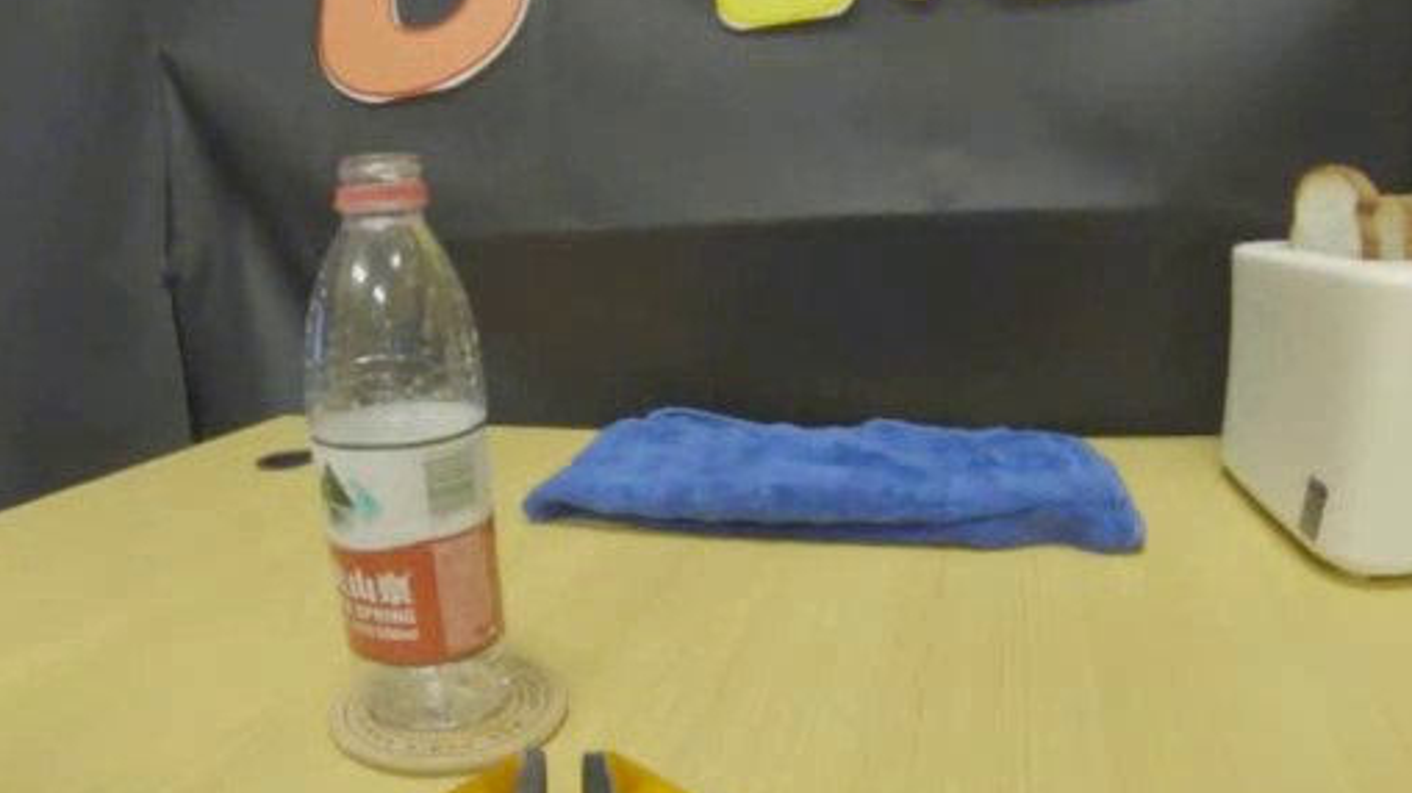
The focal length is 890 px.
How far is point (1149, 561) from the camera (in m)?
0.37
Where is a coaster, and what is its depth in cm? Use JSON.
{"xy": [428, 752], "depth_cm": 28.5}
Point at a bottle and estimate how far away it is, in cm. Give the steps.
Pixel: (392, 359)
Edges: (318, 455), (483, 431)
Size in the image = √((483 - 318)² + (455 - 431)²) = 167 px
Physical size ≈ 5.5 cm
Distance from the camera = focal length × physical size / size in the image = 890 × 5.5 / 167 = 29.3 cm
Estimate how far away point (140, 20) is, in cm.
96.2
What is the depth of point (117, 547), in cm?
53.0
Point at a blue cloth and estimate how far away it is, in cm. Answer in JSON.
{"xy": [836, 483], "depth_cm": 48.3}
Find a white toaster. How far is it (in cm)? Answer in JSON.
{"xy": [1341, 400], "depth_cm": 29.5}
